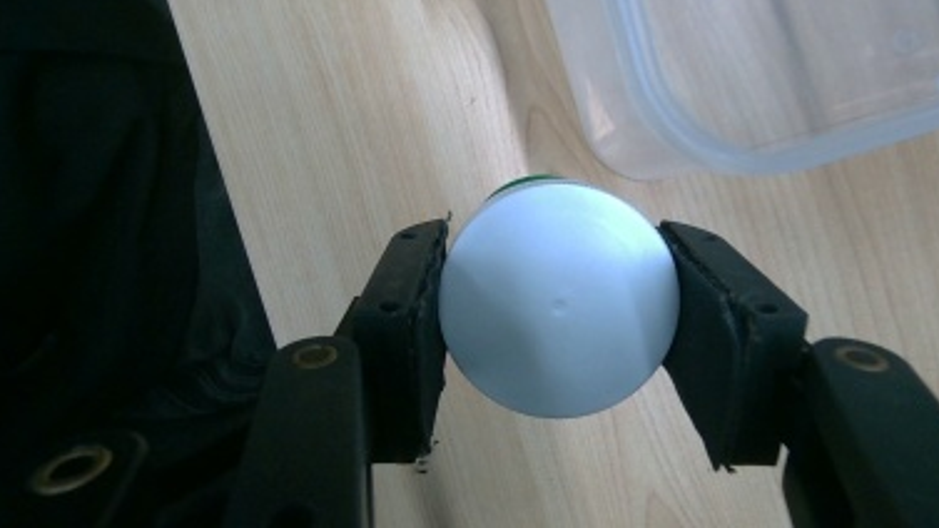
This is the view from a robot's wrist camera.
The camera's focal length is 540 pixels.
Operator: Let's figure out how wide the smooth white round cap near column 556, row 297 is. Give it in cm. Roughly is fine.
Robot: 4 cm.
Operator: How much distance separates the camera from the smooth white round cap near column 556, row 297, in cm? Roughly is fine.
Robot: 9 cm.
